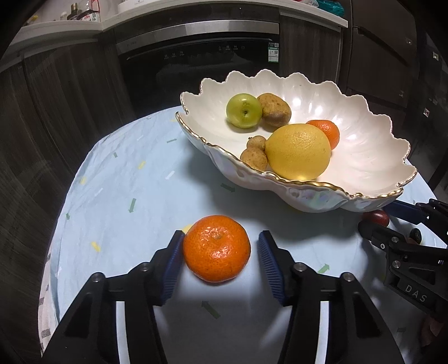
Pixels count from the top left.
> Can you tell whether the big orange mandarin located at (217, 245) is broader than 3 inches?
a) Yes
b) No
b)
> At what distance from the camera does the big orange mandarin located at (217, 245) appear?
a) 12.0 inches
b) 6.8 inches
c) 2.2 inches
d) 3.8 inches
d)
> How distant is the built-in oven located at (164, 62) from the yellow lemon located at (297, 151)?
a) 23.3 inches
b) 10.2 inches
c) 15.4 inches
a)
